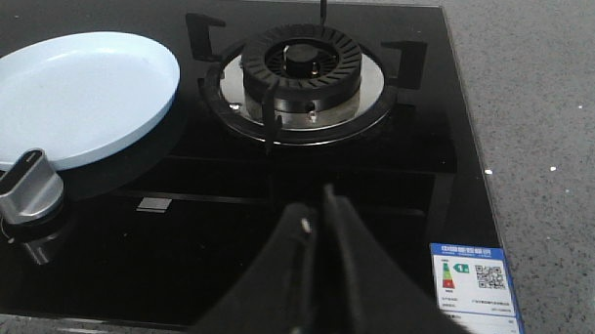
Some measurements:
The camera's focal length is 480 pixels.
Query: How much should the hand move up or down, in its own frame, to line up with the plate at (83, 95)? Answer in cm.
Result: Down 7.3 cm.
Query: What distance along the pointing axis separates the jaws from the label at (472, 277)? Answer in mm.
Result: 143 mm.
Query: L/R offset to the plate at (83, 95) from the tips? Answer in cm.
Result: Left 20.8 cm.
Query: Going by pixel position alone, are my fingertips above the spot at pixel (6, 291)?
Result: Yes.
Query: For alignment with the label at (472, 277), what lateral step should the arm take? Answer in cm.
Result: Right 9.5 cm.
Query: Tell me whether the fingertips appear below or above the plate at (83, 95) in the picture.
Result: Below.
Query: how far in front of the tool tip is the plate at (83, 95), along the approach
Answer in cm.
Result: 31.1 cm.
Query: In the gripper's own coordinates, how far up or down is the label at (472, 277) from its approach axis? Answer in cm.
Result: Down 13.1 cm.
